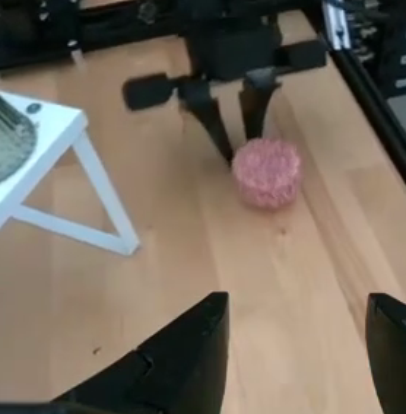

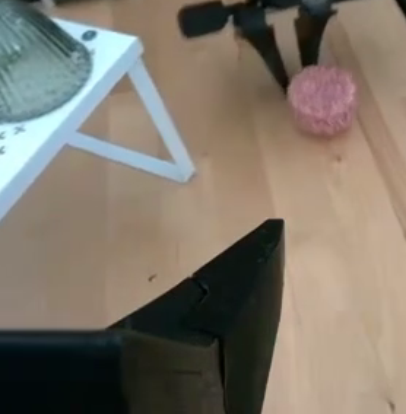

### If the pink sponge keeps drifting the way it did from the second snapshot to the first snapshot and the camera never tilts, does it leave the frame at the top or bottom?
bottom

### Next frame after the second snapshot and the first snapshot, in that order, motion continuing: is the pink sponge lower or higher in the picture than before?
lower

